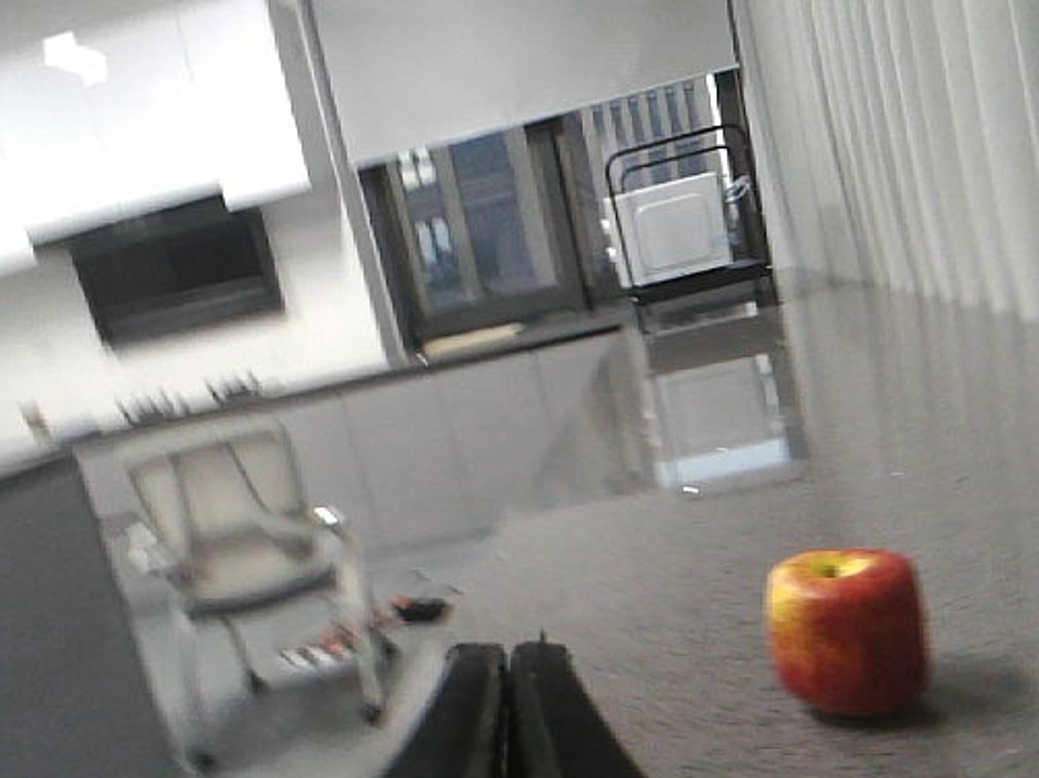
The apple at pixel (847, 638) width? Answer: 6.2 cm
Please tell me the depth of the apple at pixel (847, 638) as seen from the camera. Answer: 41.3 cm
